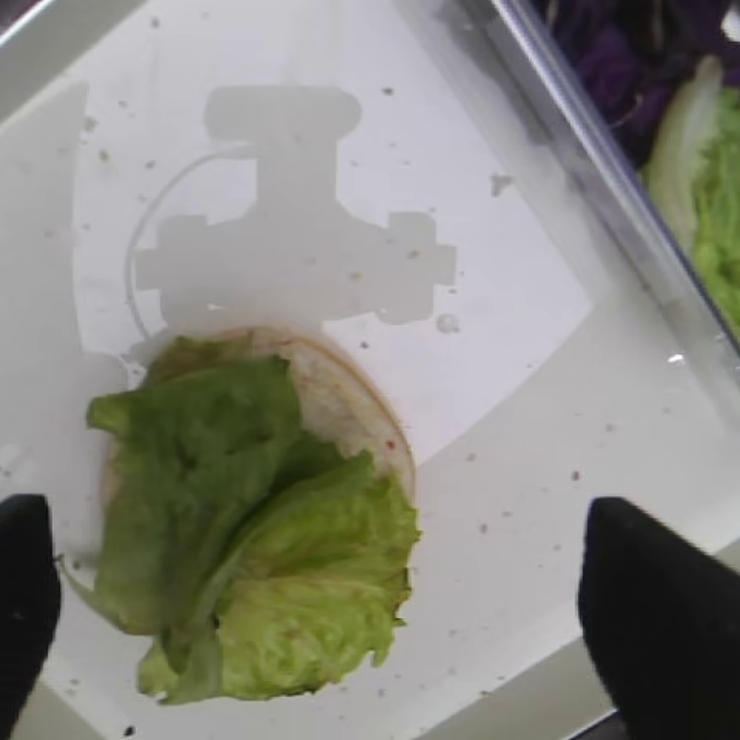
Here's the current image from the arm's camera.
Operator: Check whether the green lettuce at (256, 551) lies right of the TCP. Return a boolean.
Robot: false
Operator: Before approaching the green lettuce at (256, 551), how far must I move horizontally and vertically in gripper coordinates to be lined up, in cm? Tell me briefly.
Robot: Go 1.6 cm to the left and 5.1 cm down.
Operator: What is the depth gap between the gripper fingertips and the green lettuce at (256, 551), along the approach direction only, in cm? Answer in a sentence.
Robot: Only counting the approach direction, the green lettuce at (256, 551) is forward of the fingertip plane by 6.9 cm.
